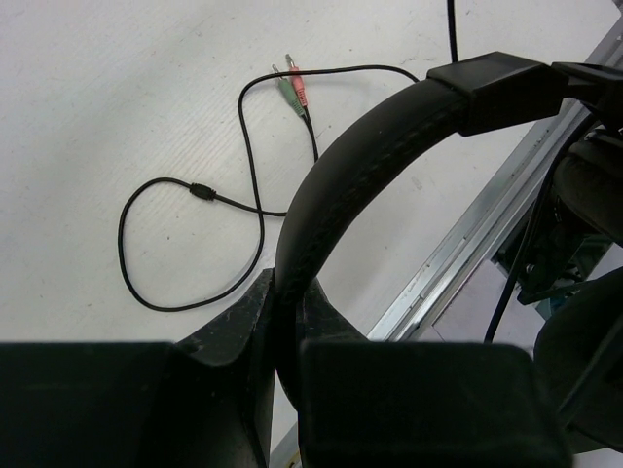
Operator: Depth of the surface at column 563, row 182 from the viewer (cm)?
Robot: 12.2
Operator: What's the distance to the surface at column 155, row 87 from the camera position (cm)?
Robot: 30.5
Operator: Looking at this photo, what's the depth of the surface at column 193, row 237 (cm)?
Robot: 31.6
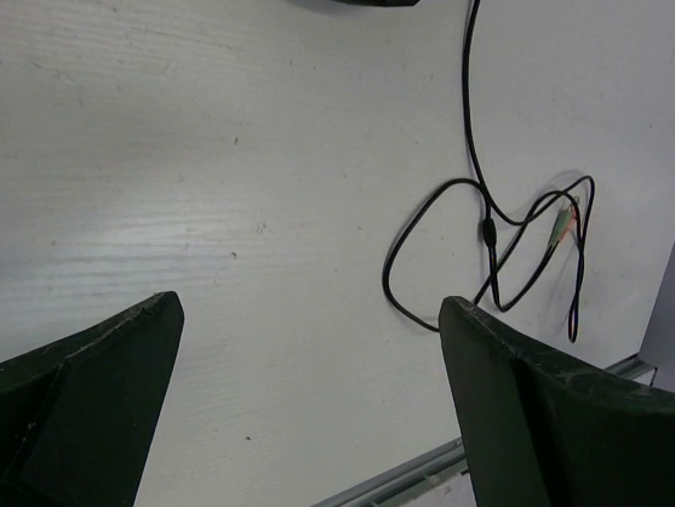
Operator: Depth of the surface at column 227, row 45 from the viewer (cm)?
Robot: 20.4
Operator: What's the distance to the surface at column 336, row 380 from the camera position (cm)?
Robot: 30.9
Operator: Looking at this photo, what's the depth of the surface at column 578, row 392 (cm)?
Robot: 7.2
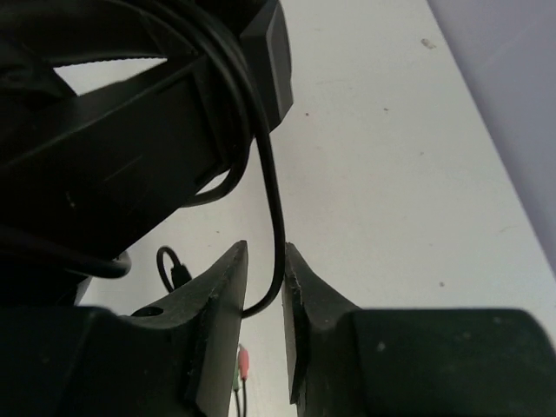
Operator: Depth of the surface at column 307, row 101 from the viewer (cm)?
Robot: 51.2
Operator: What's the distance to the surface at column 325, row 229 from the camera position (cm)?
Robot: 44.0
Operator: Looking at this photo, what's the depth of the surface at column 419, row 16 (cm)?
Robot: 67.8
